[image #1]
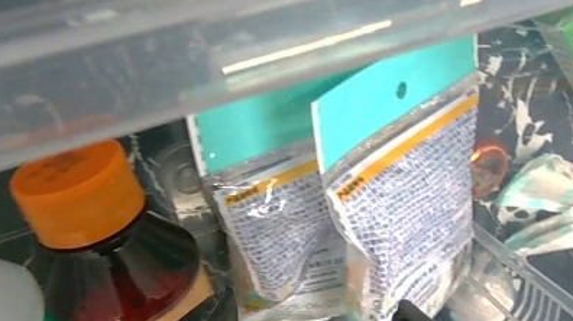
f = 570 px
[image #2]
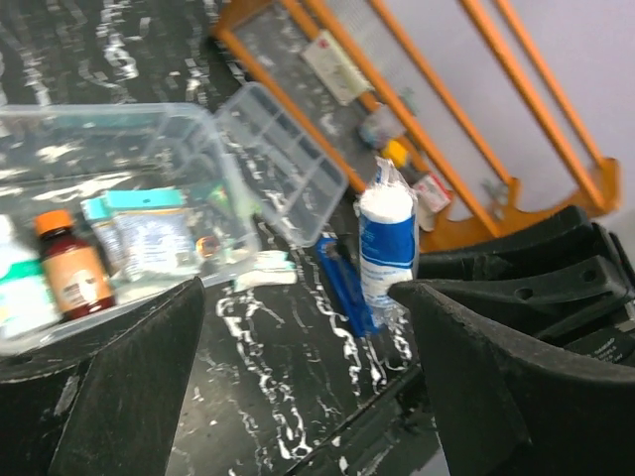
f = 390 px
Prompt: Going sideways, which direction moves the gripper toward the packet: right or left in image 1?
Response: right

